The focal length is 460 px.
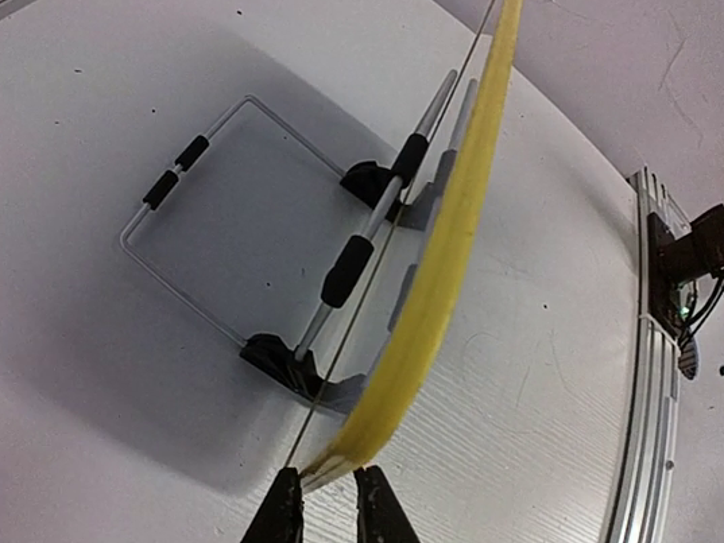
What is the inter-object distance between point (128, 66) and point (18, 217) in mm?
150

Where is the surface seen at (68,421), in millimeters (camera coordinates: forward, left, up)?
(199, 153, -81)

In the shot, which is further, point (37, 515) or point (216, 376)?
point (216, 376)

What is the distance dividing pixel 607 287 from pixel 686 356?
0.611 feet

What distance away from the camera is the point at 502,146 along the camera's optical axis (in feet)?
1.60

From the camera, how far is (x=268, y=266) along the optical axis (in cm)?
29.3

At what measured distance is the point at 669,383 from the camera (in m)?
0.47

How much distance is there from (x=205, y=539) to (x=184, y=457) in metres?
0.05

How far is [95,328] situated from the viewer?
0.23 metres

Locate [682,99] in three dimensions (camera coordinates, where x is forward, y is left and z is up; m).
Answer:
(0.543, -0.488, 0.250)

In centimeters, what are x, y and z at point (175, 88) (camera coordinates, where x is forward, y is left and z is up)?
(31.0, 14.1, 13.9)

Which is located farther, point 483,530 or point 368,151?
point 368,151

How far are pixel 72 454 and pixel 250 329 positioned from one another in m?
0.13

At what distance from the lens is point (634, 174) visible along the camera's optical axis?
668mm

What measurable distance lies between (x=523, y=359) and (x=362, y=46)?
34.5 cm

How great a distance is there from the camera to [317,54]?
400mm

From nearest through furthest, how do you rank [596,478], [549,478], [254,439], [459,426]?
[254,439], [459,426], [549,478], [596,478]

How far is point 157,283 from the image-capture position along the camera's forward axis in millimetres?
252

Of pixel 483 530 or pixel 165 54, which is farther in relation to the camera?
pixel 165 54

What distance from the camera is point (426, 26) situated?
0.53 metres

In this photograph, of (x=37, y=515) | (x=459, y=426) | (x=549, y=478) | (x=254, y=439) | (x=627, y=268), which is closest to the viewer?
(x=37, y=515)

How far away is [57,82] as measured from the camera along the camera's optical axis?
0.859ft

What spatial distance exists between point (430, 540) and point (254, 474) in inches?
5.10
